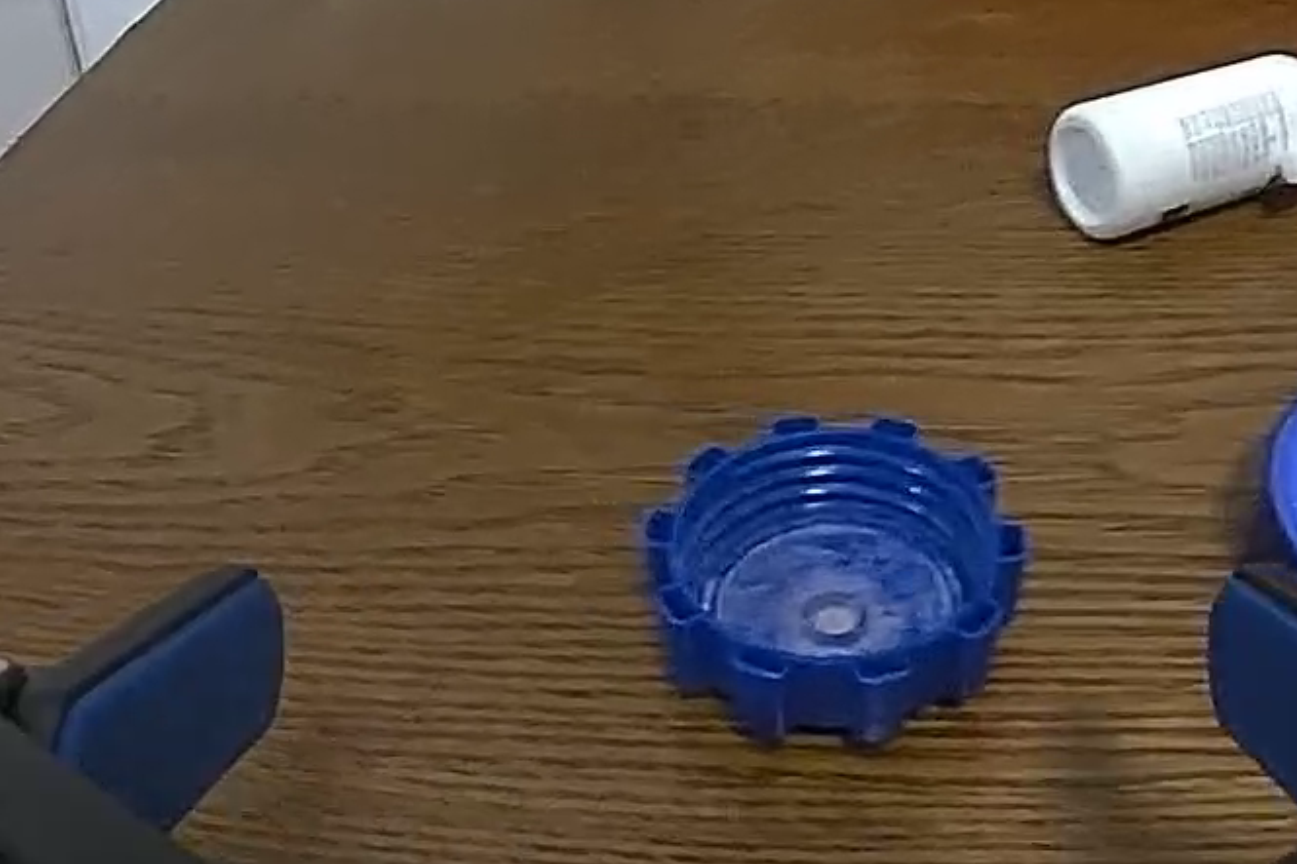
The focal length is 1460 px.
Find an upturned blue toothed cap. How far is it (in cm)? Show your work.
Position in the image: (831, 578)
Endpoints: (648, 581), (1022, 581)
Span in pixels = 1022 - 648 = 374 px
True span ≈ 5.3 cm
Depth = focal length · true span / span in pixels = 1460 · 5.3 / 374 = 20.7 cm
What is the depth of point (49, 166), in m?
0.357
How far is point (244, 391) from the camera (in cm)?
27.4
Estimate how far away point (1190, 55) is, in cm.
37.6
